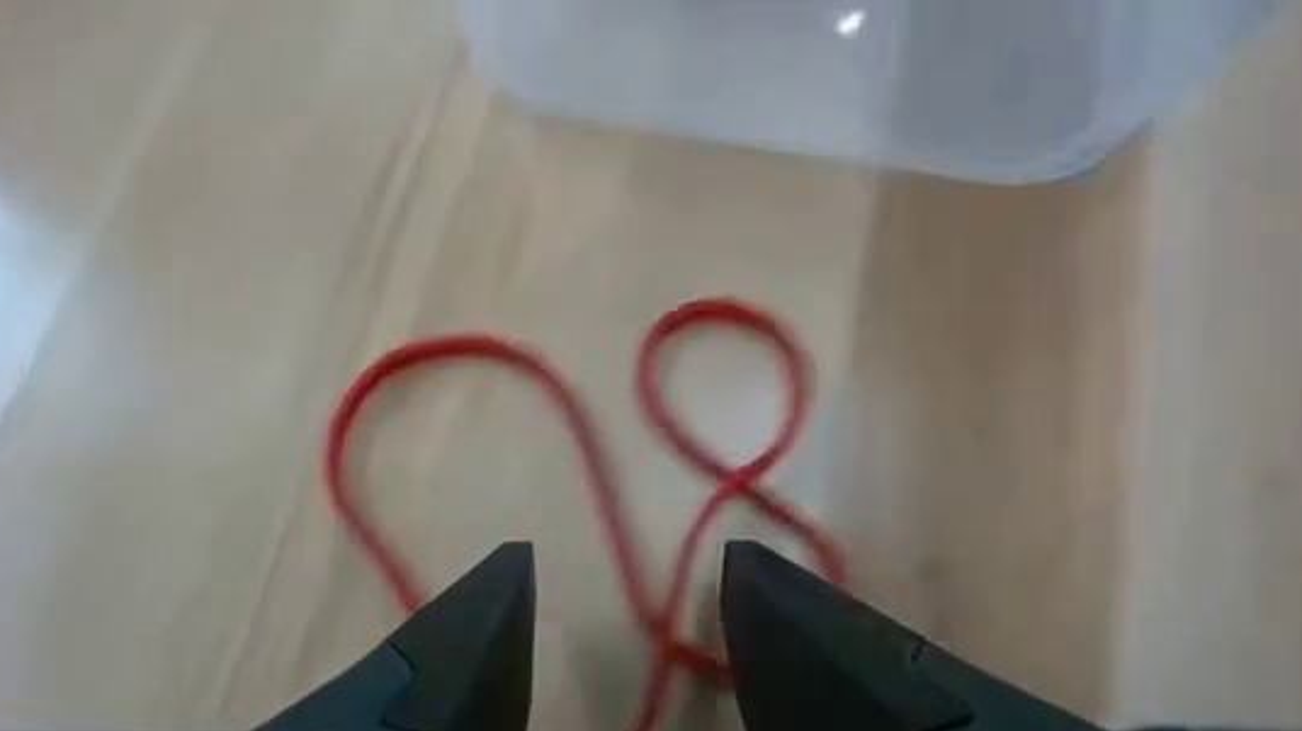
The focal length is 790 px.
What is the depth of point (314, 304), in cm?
13.6
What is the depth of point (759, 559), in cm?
9.8
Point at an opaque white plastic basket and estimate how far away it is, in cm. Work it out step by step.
Position in the image: (975, 88)
Opposite edges: (511, 92), (1184, 92)
Size in pixels = 1184 - 511 = 673 px
True size ~ 12.2 cm
Depth = focal length * true size / size in pixels = 790 * 12.2 / 673 = 14.3 cm
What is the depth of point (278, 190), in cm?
14.4
